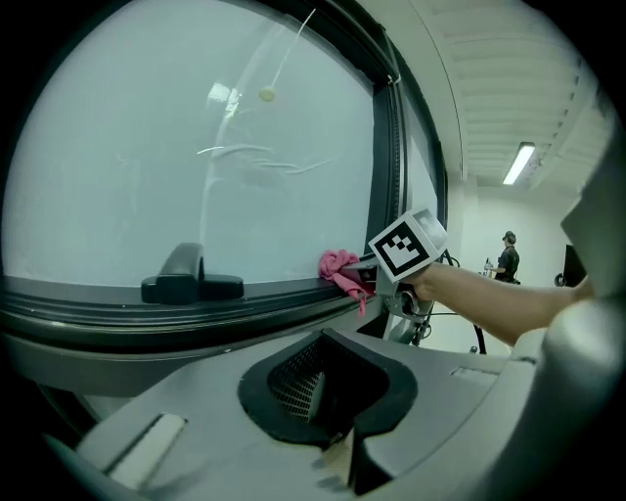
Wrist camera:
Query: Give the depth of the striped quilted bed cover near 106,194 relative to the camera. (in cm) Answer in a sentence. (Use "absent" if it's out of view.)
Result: absent
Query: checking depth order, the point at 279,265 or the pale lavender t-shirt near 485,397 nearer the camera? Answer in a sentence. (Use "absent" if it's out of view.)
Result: absent
Query: Point to the cloth, then give the depth in cm. (Use "absent" if it's out of view.)
Result: 338,268, 29.3cm
Query: What distance is the point at 201,138 from the camera at, in cm? Answer in a sentence.
Result: The distance between the lens and the point at 201,138 is 13.9cm.
